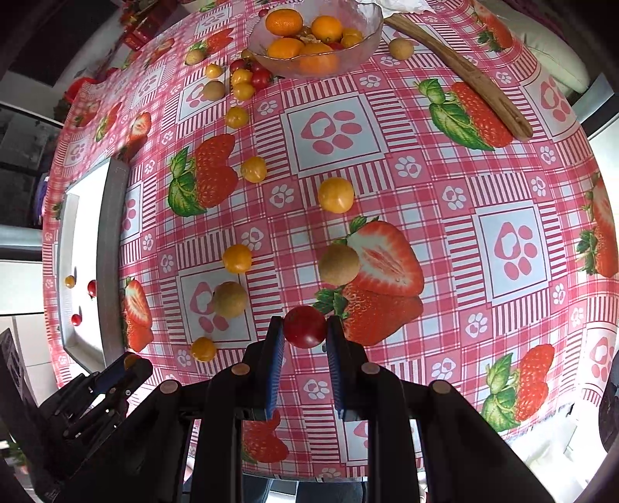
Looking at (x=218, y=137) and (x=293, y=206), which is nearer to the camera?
(x=293, y=206)

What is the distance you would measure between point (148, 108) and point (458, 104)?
39.0cm

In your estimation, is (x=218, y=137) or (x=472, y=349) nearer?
(x=472, y=349)

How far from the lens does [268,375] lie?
0.246ft

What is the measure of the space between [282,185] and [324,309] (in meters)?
0.099

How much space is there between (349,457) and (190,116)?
1.247ft

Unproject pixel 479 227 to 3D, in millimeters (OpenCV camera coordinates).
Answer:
(129, -27, 139)

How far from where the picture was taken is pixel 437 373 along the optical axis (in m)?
0.142

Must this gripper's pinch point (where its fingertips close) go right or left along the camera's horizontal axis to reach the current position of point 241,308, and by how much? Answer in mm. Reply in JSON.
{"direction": "left", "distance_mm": 46}

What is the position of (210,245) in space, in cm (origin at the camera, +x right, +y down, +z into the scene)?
(-8.0, -1.6, 19.3)

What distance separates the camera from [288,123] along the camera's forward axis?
17.9 cm

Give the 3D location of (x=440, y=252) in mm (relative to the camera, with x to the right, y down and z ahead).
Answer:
(95, -8, 146)

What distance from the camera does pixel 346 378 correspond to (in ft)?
0.243

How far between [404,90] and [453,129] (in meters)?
0.055

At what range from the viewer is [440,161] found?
14.6 cm

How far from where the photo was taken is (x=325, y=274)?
6.14 inches

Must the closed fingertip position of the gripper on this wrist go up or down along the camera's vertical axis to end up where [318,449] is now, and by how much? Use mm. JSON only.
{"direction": "down", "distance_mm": 123}

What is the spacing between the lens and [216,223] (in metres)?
0.193

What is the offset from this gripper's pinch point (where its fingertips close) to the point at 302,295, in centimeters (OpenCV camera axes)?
(-0.2, -1.4, 4.2)

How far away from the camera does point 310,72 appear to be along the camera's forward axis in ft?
0.486

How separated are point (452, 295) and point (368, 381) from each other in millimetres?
110

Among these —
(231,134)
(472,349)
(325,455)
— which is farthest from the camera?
(231,134)

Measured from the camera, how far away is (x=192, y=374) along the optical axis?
196 mm

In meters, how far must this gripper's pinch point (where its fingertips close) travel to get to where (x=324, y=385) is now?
0.067

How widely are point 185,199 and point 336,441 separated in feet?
0.846

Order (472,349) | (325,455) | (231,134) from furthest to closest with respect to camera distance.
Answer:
(231,134) → (325,455) → (472,349)
